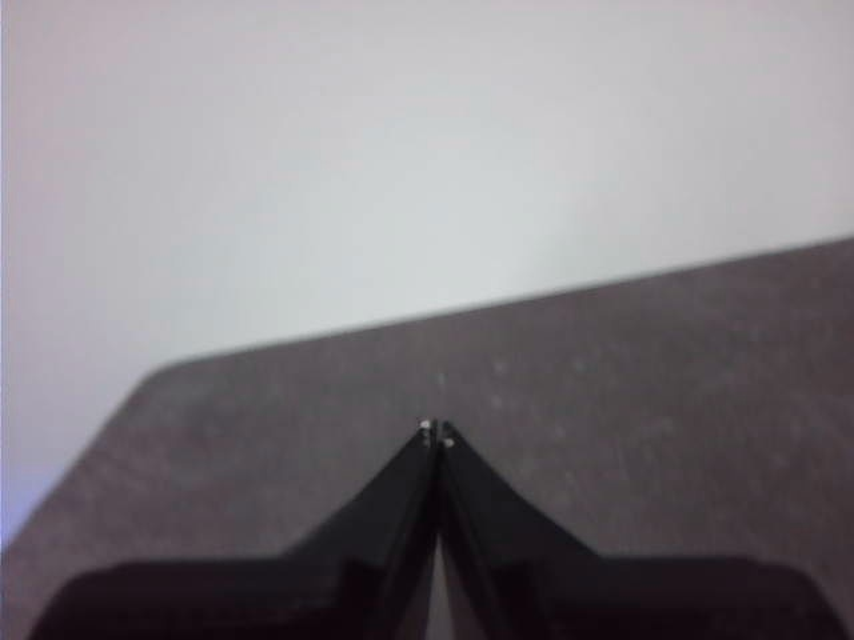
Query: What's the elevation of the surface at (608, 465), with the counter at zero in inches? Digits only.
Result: 0.0
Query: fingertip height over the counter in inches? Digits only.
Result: 9.1
